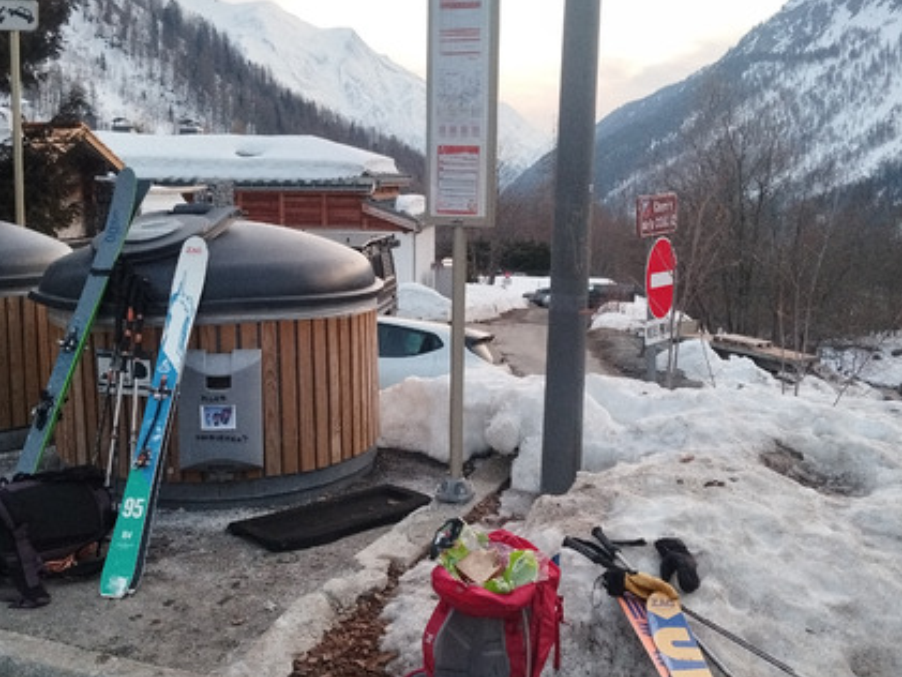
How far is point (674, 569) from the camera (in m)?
4.164
